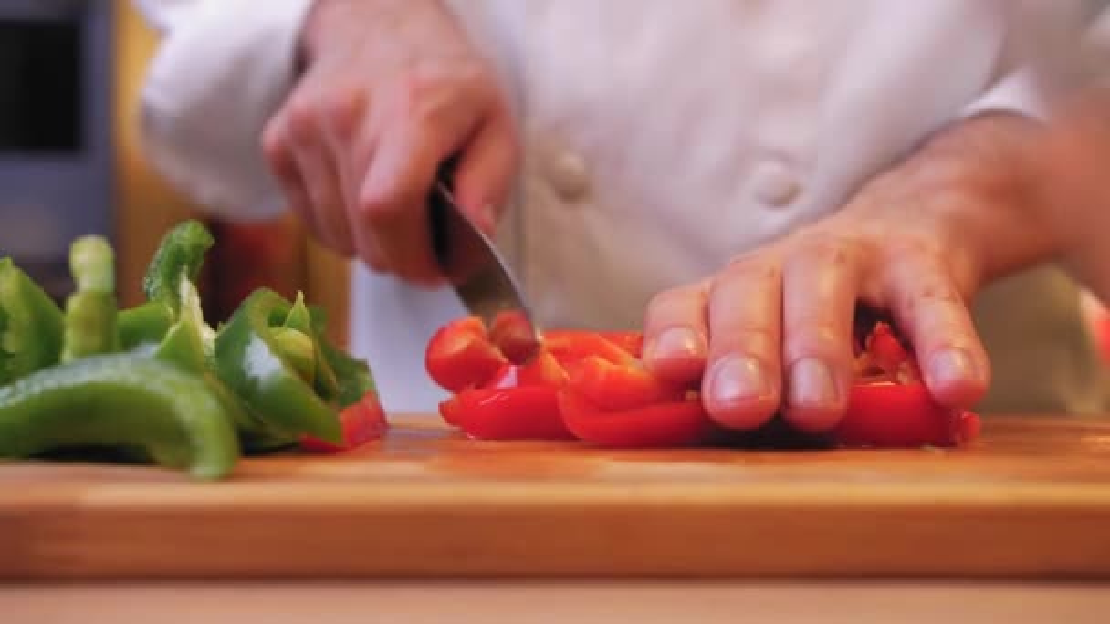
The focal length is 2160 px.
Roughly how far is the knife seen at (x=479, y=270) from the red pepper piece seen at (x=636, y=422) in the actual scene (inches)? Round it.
8 in
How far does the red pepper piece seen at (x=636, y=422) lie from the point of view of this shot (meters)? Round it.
0.76 m
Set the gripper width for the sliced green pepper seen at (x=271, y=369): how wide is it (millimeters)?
32 mm
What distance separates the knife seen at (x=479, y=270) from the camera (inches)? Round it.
37 in
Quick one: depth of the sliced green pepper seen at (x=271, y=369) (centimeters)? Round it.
73 cm
